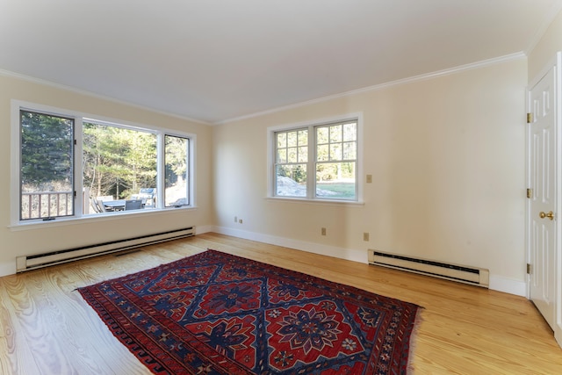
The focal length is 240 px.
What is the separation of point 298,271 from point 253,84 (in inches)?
105

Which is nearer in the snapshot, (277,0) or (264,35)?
(277,0)

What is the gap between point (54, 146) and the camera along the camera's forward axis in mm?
3467

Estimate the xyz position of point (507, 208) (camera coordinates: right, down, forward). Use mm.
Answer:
(2492, 231, 2602)

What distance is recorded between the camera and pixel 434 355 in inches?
65.4

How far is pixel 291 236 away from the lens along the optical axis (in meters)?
4.36

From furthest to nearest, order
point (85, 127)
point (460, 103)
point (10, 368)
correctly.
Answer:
point (85, 127) → point (460, 103) → point (10, 368)

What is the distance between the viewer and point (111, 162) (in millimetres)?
4117

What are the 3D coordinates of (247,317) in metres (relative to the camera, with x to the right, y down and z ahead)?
(-0.30, 1.17, 2.13)

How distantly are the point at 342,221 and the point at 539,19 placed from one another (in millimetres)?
2890

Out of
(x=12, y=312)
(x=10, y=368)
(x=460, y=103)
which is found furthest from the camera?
(x=460, y=103)

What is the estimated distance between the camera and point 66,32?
220 cm

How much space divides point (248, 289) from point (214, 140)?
3.90 metres

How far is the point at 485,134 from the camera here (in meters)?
2.71

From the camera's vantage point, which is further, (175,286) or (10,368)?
(175,286)

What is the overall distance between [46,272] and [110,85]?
268 centimetres

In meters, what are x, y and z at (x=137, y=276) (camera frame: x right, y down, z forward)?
(-1.83, 1.13, 3.02)

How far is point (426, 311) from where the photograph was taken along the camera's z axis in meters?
2.23

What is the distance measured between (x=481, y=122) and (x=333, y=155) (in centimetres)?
190

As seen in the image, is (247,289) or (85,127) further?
(85,127)

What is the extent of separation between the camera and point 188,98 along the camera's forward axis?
155 inches

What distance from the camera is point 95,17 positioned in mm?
1982

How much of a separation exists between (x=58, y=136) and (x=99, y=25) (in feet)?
7.54
